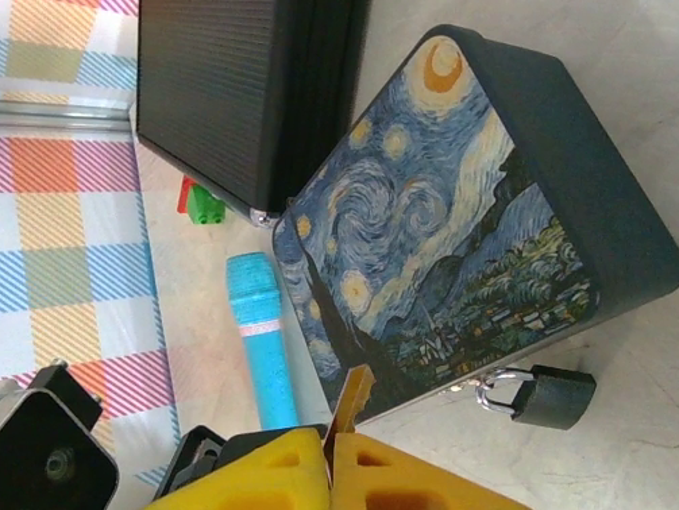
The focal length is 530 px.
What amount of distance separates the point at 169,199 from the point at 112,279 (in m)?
0.206

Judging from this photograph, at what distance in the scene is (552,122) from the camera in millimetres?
209

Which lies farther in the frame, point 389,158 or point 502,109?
point 389,158

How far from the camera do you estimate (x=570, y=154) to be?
7.93 inches

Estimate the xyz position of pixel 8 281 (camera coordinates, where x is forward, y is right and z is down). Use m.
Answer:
(0.724, -0.465, 0.037)

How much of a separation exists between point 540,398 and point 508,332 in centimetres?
6.5

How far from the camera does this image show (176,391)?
0.734 meters

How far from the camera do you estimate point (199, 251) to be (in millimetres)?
621

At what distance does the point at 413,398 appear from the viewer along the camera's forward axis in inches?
9.42

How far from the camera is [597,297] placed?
17.0cm

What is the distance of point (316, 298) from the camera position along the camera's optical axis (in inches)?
11.64

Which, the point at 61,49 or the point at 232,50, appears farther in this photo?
the point at 61,49

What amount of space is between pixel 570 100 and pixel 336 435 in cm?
20.1

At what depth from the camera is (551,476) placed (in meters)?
0.271

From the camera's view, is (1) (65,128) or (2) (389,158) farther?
(1) (65,128)

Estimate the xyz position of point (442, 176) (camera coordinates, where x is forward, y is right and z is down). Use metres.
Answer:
(0.215, 0.041, -0.032)

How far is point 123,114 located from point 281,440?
0.876 m
